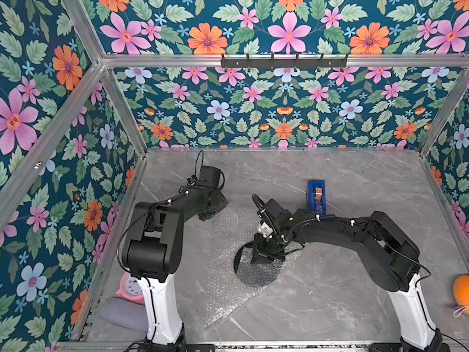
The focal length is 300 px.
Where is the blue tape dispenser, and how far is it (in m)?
(316, 188), 1.016 m
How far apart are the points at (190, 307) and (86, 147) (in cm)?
58.1
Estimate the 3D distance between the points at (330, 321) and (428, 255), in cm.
38.5
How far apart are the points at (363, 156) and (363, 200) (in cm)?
22.5
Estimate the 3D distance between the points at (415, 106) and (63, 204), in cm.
120.8
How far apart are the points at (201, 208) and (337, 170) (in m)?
0.62
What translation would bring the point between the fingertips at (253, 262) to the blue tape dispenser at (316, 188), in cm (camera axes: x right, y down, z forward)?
21.3, -22.5, 9.8
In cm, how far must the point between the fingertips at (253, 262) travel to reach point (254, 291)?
9.9
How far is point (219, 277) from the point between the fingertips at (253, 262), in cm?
11.0
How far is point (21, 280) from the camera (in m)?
0.68
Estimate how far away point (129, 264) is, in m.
0.54
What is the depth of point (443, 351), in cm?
75.8
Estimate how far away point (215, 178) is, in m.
0.86
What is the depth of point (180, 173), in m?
1.15
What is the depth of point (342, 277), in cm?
88.9
